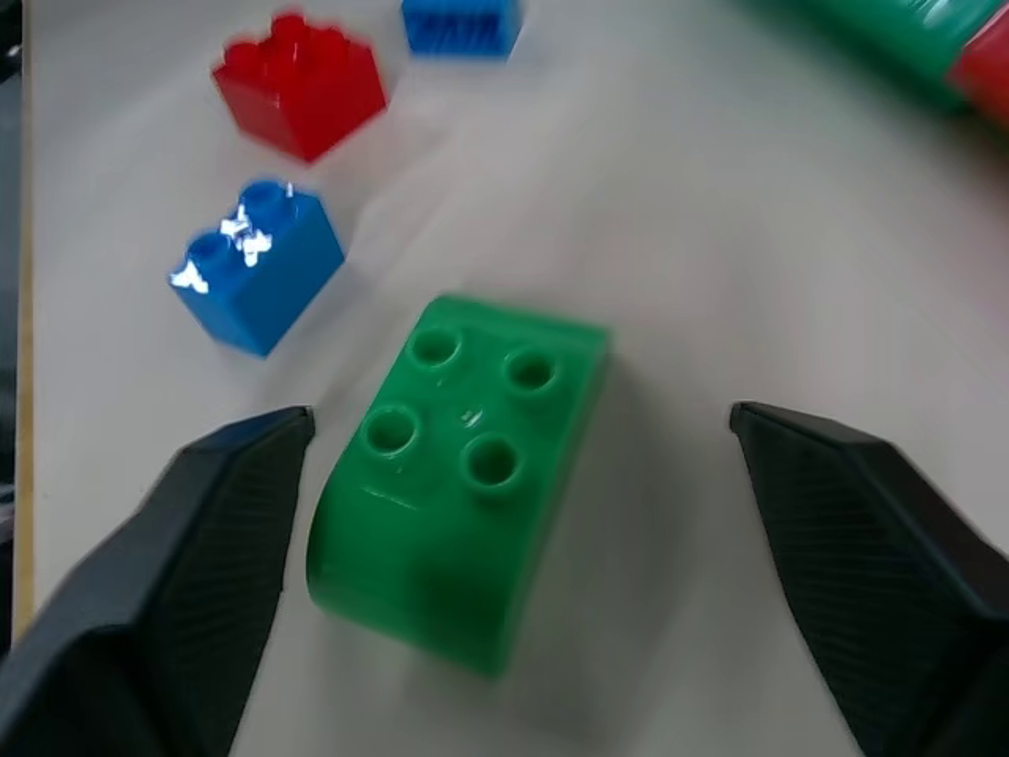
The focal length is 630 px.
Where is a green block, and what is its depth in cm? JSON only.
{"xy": [443, 489], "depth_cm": 9.1}
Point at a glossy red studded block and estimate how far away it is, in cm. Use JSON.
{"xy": [300, 87], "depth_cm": 15.8}
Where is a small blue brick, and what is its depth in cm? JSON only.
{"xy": [246, 276], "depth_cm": 12.4}
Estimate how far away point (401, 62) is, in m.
0.195
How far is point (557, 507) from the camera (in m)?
0.101
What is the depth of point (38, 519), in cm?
11.5
